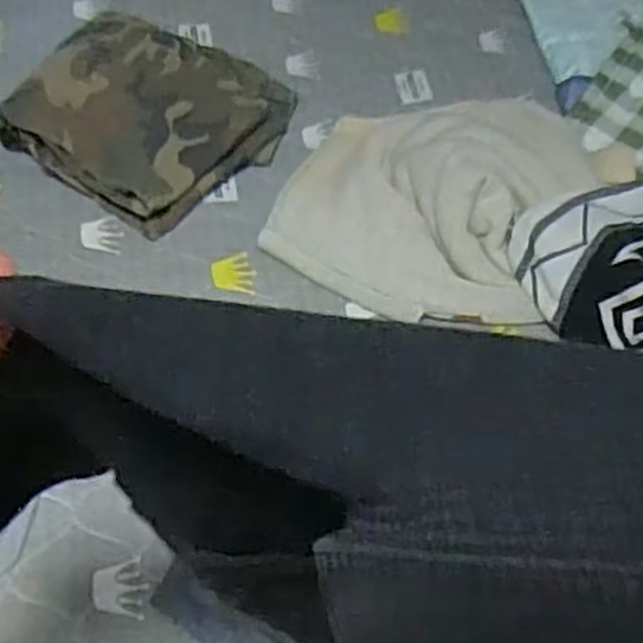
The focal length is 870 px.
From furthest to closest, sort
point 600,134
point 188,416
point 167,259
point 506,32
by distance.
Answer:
1. point 506,32
2. point 600,134
3. point 167,259
4. point 188,416

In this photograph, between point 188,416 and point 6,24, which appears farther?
point 6,24

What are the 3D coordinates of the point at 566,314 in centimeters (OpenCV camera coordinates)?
(29.8, -0.9, 105.6)

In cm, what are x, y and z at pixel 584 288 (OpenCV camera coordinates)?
(31.7, -4.0, 104.9)

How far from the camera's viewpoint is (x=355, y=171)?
115.9cm

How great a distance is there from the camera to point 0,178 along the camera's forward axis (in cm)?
116.9

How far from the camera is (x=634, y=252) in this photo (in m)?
1.037

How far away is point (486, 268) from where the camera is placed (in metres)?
1.090

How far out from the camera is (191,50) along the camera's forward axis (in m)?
1.239

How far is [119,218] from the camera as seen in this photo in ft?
3.729

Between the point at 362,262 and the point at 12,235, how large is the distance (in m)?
0.445

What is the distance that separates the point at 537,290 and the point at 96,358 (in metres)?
0.890

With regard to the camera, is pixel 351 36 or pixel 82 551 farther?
pixel 351 36

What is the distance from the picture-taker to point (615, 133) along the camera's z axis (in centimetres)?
122.8

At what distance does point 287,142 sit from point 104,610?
27.13 inches

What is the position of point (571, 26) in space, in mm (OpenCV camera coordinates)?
(391, -461, 1372)

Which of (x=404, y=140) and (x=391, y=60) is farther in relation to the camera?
(x=391, y=60)

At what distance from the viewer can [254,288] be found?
1105 millimetres

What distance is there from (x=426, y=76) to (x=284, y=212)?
1.202 ft

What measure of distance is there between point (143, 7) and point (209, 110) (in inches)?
11.76

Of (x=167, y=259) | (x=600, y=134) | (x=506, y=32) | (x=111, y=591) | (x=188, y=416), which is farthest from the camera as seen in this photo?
(x=506, y=32)

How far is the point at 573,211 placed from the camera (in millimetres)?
1089

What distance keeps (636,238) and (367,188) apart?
34.2 centimetres
